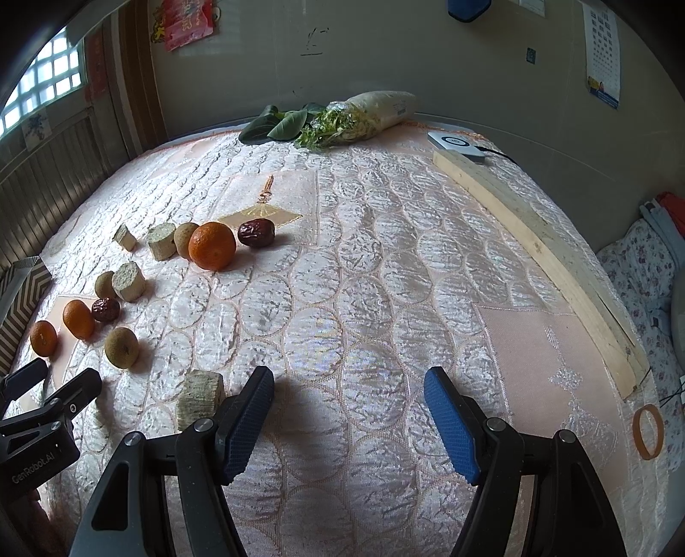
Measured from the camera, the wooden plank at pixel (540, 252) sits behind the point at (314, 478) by 3in.
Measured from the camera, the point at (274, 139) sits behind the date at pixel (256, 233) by 7in.
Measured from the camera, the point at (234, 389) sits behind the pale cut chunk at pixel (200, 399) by 1in.
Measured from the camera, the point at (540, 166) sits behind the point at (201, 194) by 13in.
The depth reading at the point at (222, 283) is 6in.
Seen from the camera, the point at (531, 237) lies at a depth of 7in.
